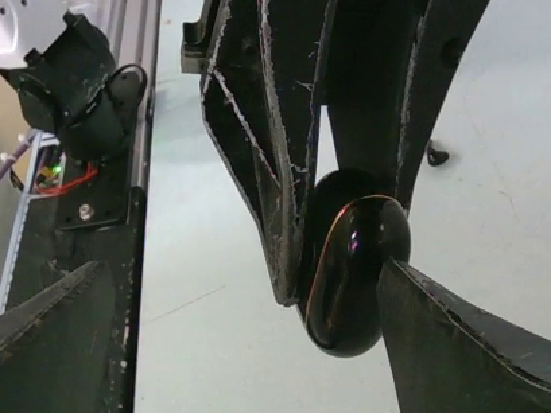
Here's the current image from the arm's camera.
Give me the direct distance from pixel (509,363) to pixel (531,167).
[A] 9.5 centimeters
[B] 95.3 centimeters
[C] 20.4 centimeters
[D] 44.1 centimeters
[D] 44.1 centimeters
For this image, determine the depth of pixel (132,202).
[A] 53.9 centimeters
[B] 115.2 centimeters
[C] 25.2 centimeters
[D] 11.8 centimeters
[A] 53.9 centimeters
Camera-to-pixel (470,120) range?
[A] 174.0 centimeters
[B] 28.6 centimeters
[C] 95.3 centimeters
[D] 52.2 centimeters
[D] 52.2 centimeters
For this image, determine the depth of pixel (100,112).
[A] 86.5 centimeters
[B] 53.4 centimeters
[B] 53.4 centimeters
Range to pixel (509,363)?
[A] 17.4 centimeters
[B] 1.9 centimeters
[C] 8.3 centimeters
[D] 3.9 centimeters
[C] 8.3 centimeters
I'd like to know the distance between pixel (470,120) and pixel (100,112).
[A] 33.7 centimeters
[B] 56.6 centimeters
[A] 33.7 centimeters
